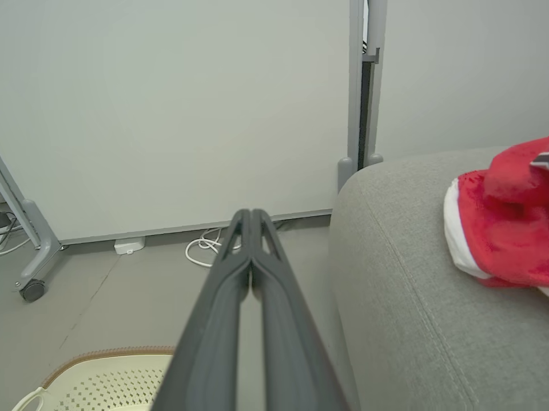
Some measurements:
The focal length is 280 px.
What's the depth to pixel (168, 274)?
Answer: 80.8 centimetres
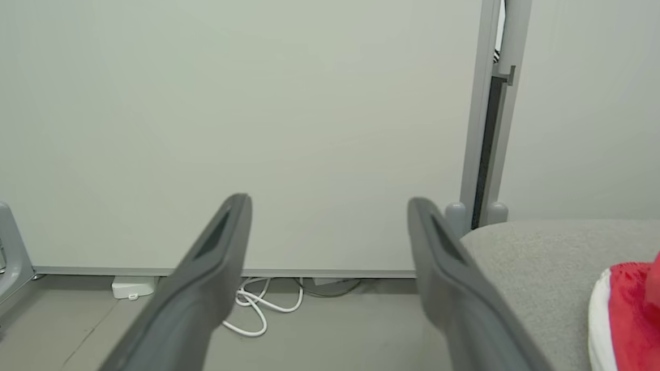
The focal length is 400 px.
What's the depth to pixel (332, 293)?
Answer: 91.2 centimetres
